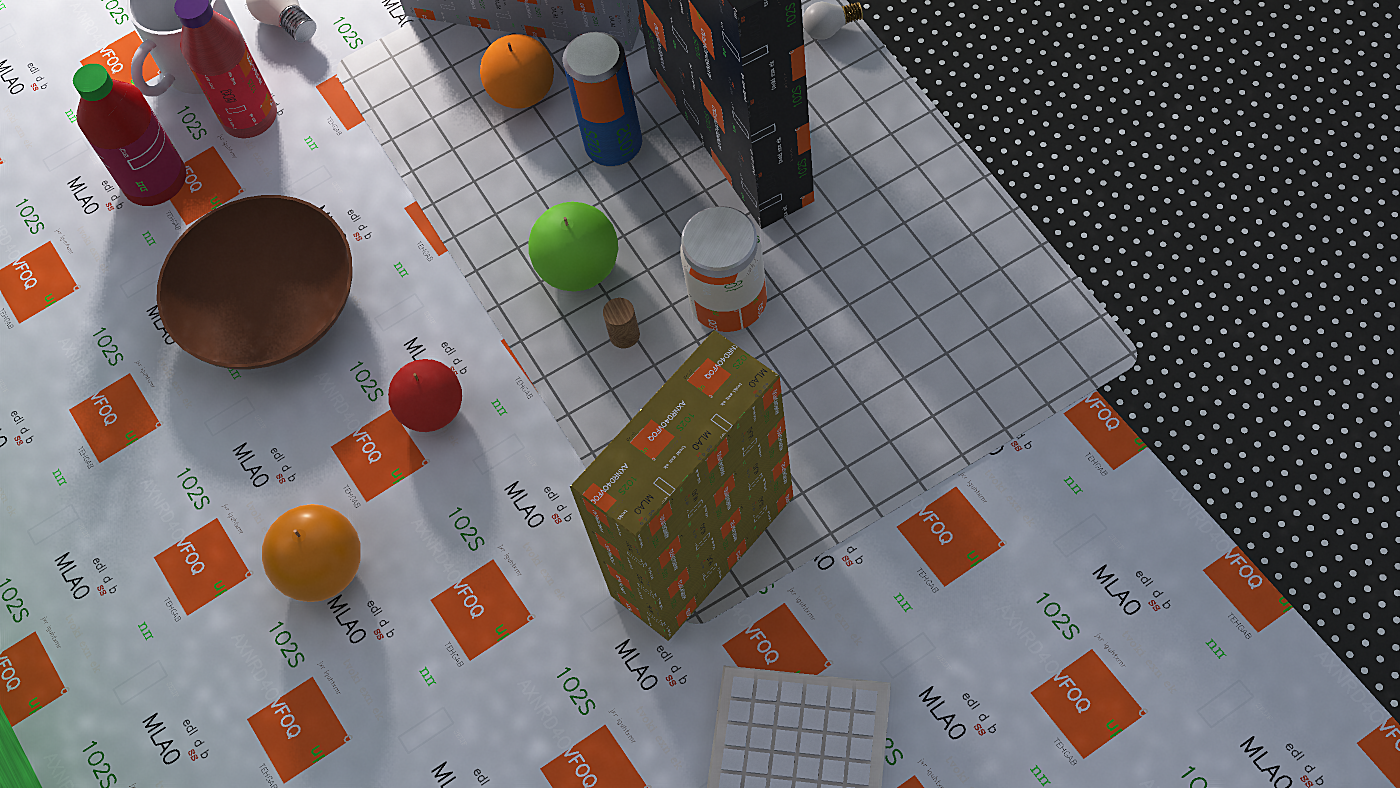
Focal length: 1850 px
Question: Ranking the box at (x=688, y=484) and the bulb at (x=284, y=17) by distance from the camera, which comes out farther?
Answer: bulb

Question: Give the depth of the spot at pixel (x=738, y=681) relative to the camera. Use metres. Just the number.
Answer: 1.42

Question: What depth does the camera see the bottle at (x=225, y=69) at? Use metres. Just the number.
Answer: 1.63

